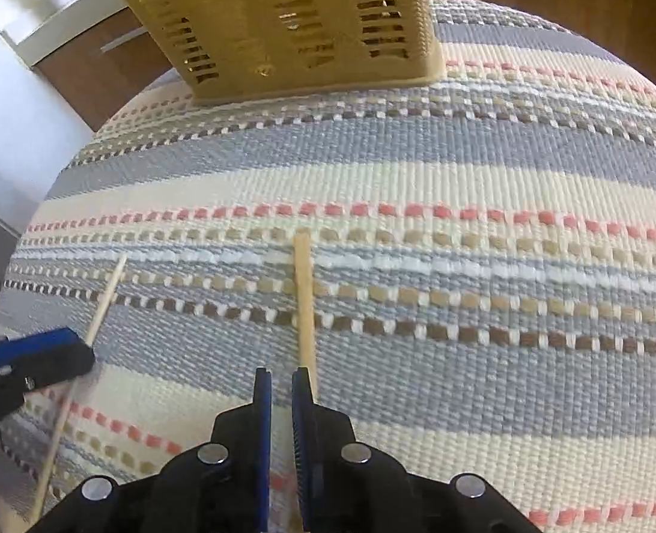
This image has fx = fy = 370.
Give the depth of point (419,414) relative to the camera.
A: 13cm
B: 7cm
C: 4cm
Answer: A
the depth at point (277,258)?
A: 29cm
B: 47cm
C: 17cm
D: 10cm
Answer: C
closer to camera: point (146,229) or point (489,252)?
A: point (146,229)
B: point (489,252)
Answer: B
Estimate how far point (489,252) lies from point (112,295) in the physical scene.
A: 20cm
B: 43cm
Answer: A
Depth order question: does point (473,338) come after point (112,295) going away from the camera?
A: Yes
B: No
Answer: B
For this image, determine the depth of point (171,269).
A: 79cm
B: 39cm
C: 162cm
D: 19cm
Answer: D
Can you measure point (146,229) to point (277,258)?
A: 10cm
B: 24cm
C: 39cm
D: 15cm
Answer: A
